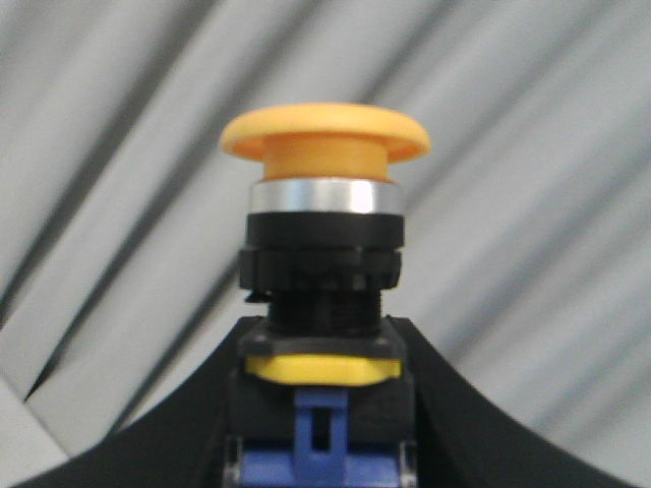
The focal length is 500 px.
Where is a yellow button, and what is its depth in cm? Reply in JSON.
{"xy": [308, 139], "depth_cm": 8.9}
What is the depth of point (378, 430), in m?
0.071
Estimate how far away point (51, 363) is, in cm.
65.4
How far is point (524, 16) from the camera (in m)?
0.461
